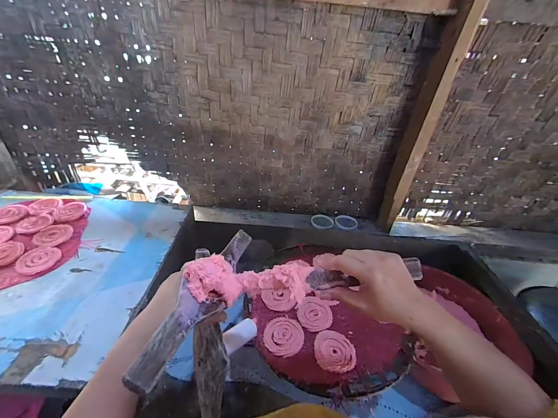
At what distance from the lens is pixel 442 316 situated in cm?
30.9

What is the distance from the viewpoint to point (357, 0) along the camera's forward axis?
639 mm

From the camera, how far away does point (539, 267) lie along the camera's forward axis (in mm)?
987

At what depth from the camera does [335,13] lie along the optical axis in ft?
2.249

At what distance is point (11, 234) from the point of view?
647mm

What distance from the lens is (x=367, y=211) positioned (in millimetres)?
1055

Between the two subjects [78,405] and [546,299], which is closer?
[78,405]

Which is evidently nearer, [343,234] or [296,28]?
[296,28]

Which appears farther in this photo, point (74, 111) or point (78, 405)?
point (74, 111)

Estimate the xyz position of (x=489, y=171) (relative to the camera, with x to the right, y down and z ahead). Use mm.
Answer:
(784, -139, 971)

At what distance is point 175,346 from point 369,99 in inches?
32.88

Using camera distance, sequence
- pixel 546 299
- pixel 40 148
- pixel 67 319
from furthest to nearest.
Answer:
1. pixel 40 148
2. pixel 546 299
3. pixel 67 319

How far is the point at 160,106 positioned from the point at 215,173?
29.0 cm

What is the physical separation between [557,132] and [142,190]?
1513 millimetres

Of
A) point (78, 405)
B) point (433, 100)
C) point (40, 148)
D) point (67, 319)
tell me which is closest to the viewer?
point (78, 405)

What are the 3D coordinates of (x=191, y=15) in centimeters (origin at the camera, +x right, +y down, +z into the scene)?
(-23.9, -53.0, 70.2)

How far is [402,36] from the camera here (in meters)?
0.718

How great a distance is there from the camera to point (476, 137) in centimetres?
90.3

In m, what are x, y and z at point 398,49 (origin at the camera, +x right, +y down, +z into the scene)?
(0.341, -0.457, 0.738)

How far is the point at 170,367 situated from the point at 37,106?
95.0 centimetres

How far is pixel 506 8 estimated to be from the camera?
665 millimetres

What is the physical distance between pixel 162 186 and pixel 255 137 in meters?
0.540

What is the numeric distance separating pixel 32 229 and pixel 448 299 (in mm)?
1199
